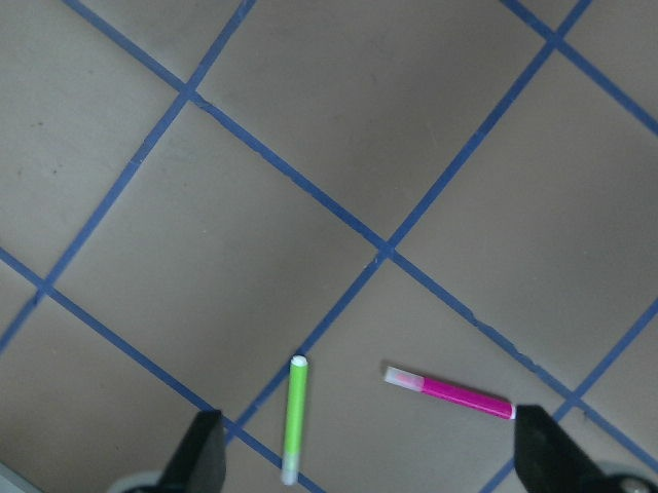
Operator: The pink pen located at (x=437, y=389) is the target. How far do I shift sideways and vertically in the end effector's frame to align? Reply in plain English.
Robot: The in-plane displacement from the gripper axis to the pink pen located at (x=437, y=389) amounts to 90 mm to the right and 114 mm down.
